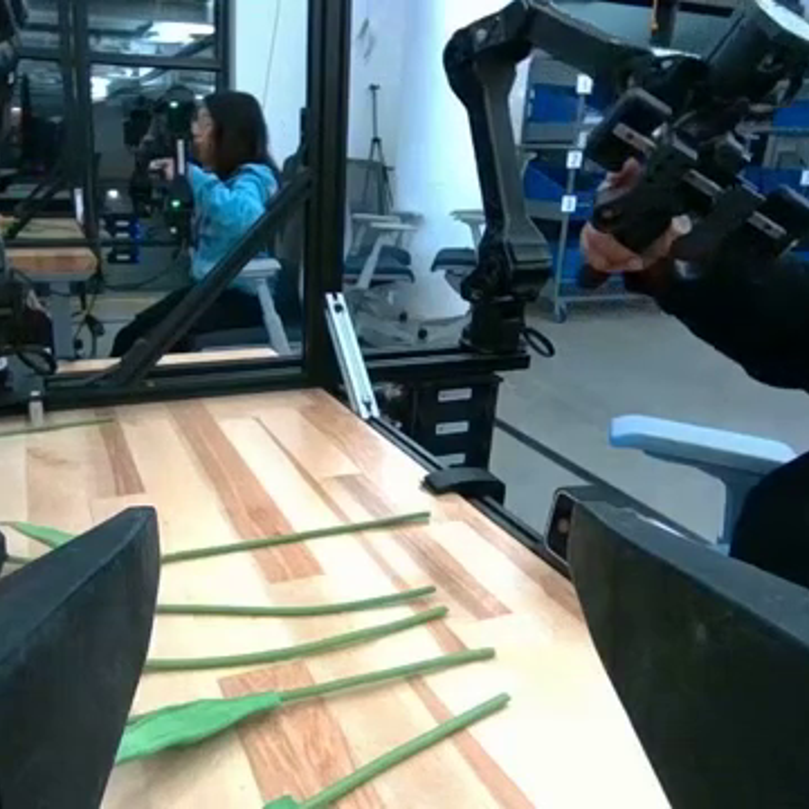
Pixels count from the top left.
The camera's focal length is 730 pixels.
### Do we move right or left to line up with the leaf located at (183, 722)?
left

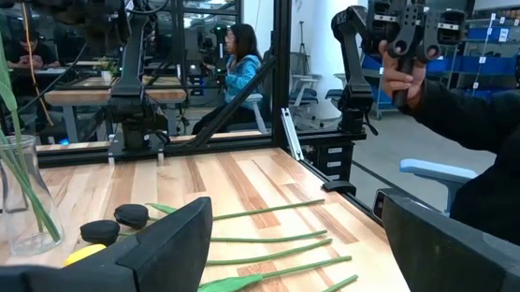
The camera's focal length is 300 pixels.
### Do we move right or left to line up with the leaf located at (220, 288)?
left

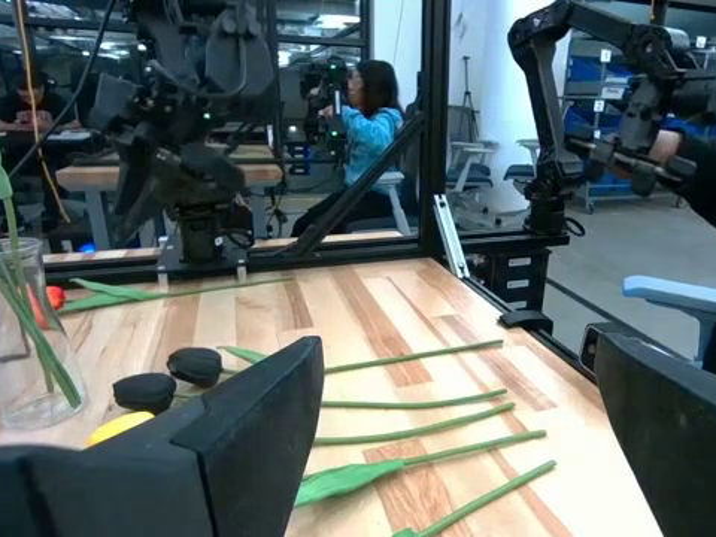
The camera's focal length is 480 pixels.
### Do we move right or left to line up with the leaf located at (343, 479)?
left

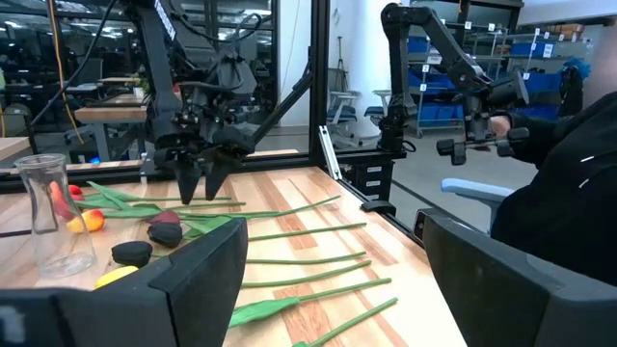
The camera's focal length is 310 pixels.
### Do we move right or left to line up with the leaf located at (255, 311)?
left

